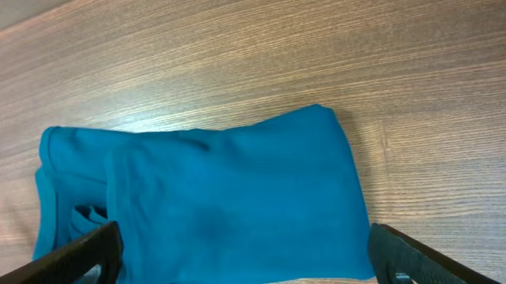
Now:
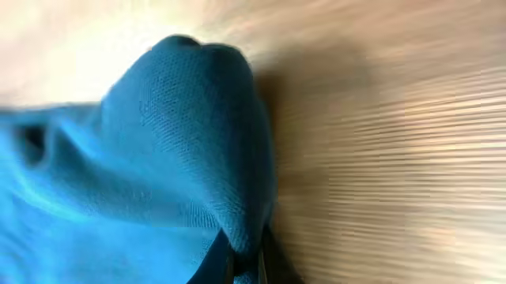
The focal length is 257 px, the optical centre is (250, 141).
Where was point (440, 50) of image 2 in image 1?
[450, 98]
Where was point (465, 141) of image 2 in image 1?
[464, 132]
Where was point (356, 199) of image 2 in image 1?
[421, 161]
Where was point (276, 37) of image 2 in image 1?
[377, 89]
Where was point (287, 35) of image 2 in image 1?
[382, 88]
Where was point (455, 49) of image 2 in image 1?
[455, 98]
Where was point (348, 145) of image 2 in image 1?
[415, 136]
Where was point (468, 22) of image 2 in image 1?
[458, 89]
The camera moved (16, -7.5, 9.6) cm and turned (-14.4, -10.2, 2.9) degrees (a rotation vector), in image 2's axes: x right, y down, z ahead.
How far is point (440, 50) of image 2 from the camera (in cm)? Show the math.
Same point in image 1: (450, 98)
Lens distortion: small
With the camera's turn undone = (450, 98) rotated by (14.4, 10.2, -2.9) degrees = (557, -4)
Parallax in x = 557 - 440 = 117 px
Pixels from centre = 557 - 250 = 307 px
Depth = (focal length * move right - pixels from centre * move ahead) / parallax = (257 * 16 - 307 * 9.6) / 117 = (4112 - 2947.2) / 117 = 1164.8 / 117 = 10.0 cm
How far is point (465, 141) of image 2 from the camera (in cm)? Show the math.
Same point in image 1: (464, 132)
Lens distortion: small
With the camera's turn undone = (464, 132) rotated by (14.4, 10.2, -2.9) degrees = (569, 41)
Parallax in x = 569 - 465 = 104 px
Pixels from centre = 569 - 250 = 319 px
Depth = (focal length * move right - pixels from centre * move ahead) / parallax = (257 * 16 - 319 * 9.6) / 104 = (4112 - 3062.4) / 104 = 1049.6 / 104 = 10.1 cm
